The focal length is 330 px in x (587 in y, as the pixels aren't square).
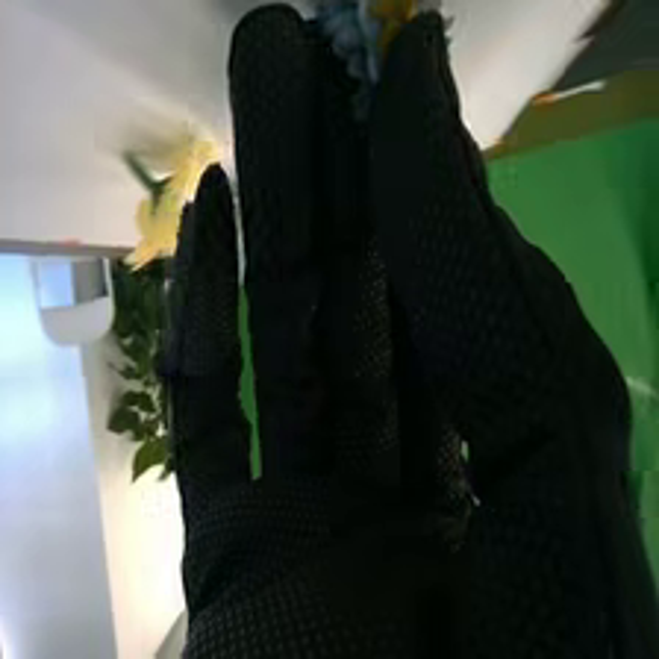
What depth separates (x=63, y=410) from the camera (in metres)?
2.429

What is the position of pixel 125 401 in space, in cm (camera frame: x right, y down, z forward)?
(-169.6, 34.2, 269.6)

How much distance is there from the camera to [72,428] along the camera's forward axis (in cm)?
243.4

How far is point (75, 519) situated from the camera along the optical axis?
2.457 meters

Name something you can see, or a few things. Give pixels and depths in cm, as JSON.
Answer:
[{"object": "yellow flower", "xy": [169, 204], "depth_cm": 13.9}]

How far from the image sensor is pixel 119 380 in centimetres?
268.4

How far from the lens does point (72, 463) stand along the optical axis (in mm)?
2442

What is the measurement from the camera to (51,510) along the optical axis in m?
2.452

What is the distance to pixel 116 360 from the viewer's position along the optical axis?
2.595 meters

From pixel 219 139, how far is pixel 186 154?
0.046ft

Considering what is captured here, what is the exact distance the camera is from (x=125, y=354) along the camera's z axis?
261.5 centimetres

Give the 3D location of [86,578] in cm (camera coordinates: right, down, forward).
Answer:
(-185.0, 106.3, 247.7)
